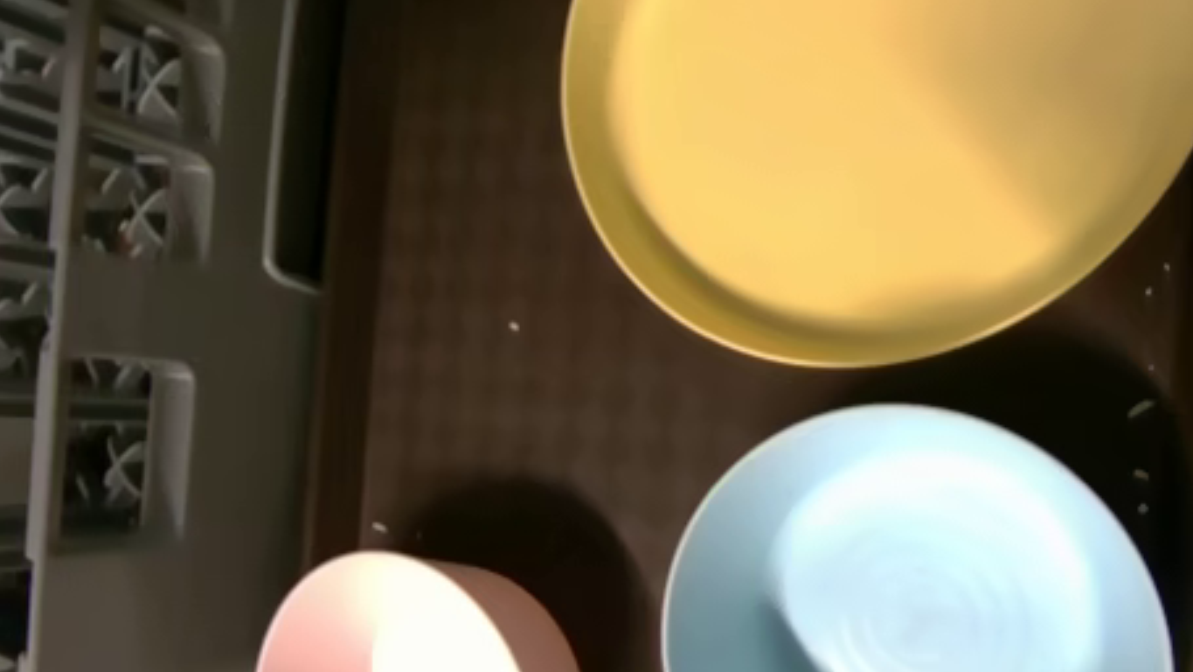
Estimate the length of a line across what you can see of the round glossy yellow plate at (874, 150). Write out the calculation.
Actual span ≈ 16.7 cm
Edges: (575, 171), (1175, 171)
Span in pixels = 1175 - 575 = 600 px
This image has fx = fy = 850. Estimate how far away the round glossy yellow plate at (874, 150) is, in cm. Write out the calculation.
Distance = focal length · actual span / span in pixels = 850 · 16.7 / 600 = 23.7 cm
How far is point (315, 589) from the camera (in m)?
0.278
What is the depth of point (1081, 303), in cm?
22.6
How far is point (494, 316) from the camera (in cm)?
30.3
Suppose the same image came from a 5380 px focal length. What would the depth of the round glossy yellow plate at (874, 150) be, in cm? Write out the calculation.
Distance = focal length · actual span / span in pixels = 5380 · 16.7 / 600 = 149.7 cm
